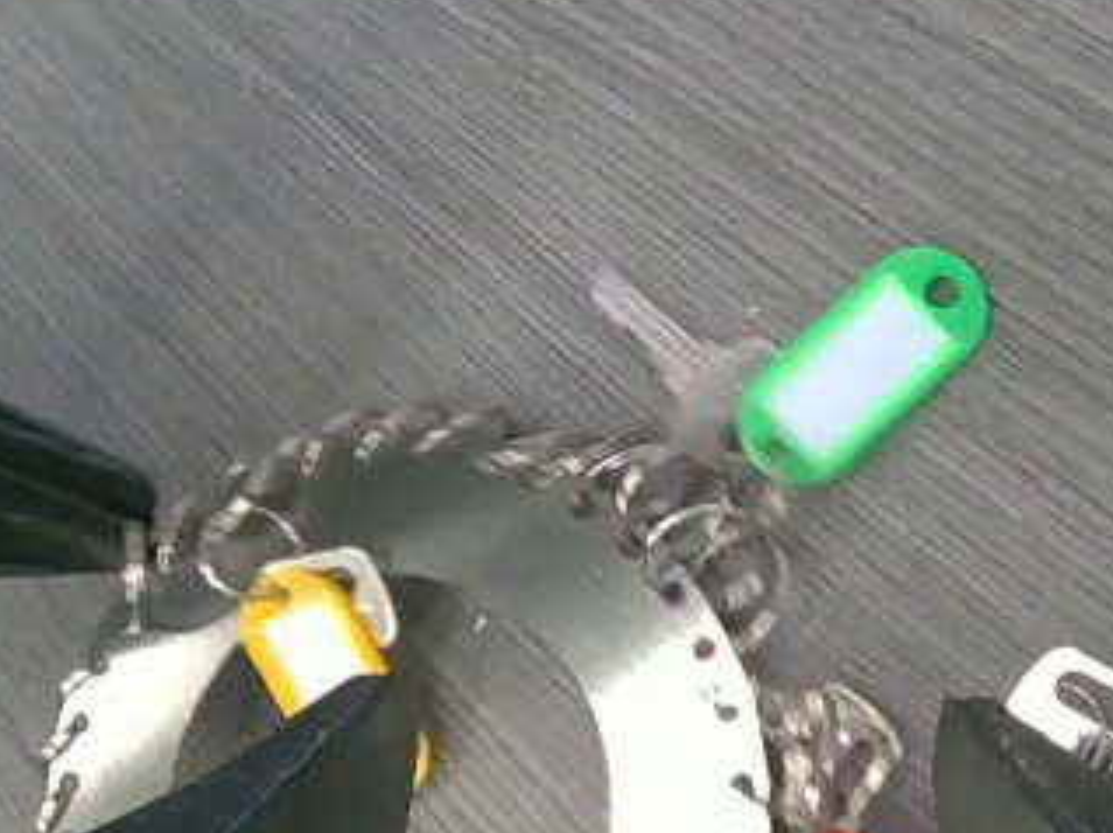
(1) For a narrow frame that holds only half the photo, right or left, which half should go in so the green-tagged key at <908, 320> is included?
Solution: Right.
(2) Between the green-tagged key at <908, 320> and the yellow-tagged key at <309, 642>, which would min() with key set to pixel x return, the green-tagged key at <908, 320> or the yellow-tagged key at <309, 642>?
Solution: The yellow-tagged key.
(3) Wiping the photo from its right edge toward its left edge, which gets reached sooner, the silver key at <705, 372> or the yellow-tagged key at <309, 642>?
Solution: The silver key.
